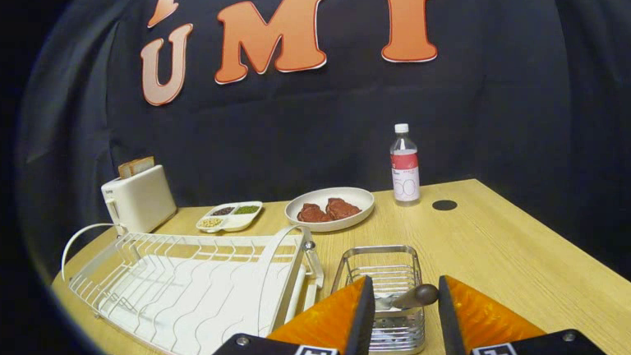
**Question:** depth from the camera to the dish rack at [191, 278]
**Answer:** 362 millimeters.

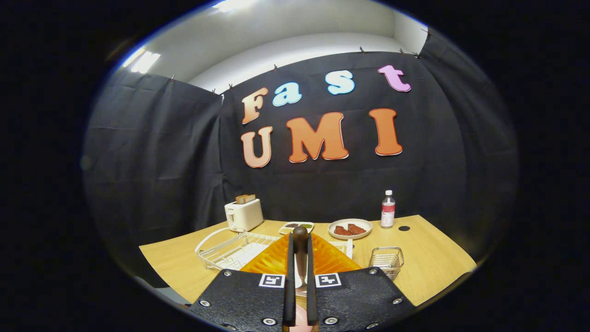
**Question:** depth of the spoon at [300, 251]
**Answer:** 120 millimeters.

